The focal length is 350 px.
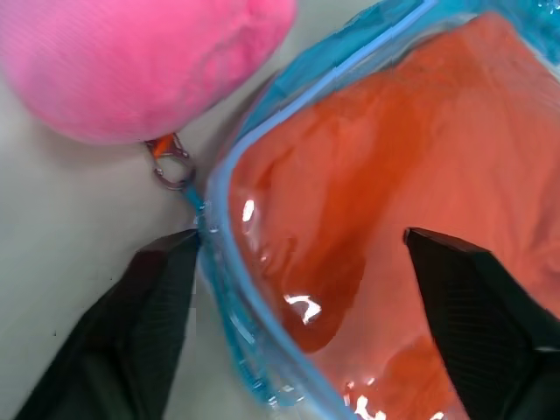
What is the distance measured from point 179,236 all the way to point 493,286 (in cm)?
7.1

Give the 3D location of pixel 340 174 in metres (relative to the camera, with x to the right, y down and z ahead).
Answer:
(0.021, -0.011, 0.110)

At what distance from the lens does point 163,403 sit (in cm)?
7.3

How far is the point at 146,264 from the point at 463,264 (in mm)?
68

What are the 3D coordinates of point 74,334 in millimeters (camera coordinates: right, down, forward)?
(-36, 23, 62)

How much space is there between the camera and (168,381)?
0.075 metres

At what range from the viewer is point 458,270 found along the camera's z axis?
77 millimetres

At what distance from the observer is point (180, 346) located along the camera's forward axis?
0.081m

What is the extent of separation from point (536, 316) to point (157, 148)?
4.79 inches

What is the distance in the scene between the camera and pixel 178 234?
91 millimetres

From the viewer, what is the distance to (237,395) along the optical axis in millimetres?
114

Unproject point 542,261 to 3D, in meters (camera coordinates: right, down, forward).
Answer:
(0.108, 0.021, 0.138)

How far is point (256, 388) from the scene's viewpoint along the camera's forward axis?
11.4cm

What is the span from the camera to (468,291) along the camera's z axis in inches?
2.87

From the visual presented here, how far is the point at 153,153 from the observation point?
0.435 ft
